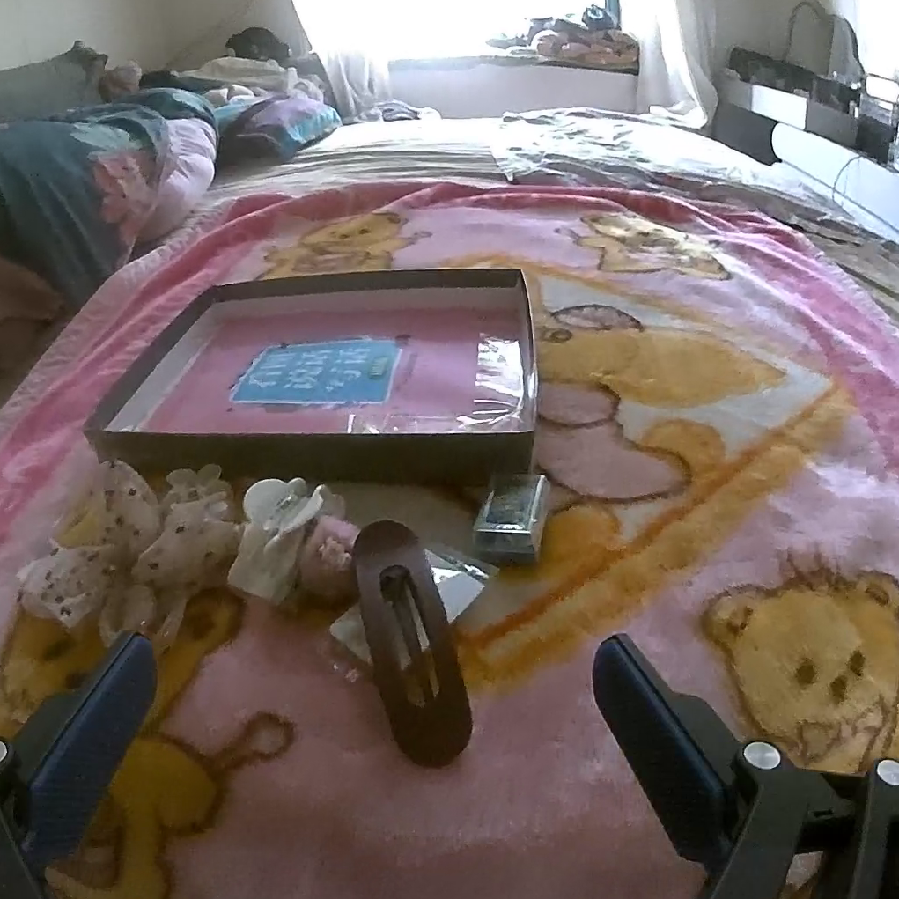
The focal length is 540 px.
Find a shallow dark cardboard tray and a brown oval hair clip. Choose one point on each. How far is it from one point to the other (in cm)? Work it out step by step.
Shallow dark cardboard tray: at (391, 457), depth ≈ 29.8 cm
Brown oval hair clip: at (401, 608), depth ≈ 21.9 cm
Difference in the image plane ≈ 6.7 cm
Depth difference = 29.8 - 21.9 = 7.9 cm
Distance = √(difference in the image plane² + depth difference²) = √(6.7² + 7.9²) = 10.4 cm
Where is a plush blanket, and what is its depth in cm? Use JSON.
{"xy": [777, 497], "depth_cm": 26.3}
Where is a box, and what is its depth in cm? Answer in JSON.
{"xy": [372, 378], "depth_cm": 39.0}
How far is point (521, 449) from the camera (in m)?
0.279
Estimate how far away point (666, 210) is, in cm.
61.7
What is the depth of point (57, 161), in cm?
47.9
